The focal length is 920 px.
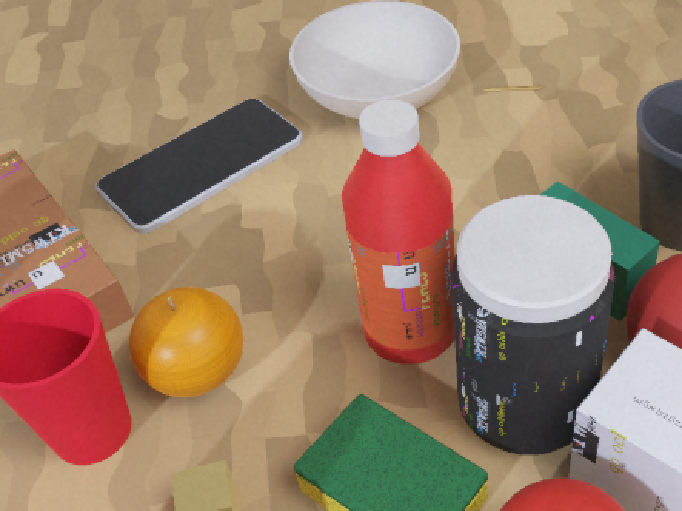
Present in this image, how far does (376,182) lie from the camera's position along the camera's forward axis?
1.572ft

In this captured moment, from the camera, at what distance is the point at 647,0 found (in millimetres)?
812

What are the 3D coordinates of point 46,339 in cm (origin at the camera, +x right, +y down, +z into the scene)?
(-16.6, 4.8, 54.3)

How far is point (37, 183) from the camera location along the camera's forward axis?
2.208 ft

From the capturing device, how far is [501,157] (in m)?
0.692

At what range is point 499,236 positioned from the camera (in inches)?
17.83

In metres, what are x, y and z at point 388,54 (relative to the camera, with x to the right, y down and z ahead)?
(0.041, -0.172, 0.785)

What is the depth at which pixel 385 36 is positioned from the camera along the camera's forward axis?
2.578 feet

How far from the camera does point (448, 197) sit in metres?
0.496

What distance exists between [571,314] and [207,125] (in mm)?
405

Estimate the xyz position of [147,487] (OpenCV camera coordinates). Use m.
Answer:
(-0.110, 0.132, 0.539)

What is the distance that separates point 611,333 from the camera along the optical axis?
568mm

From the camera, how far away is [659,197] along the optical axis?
577 mm
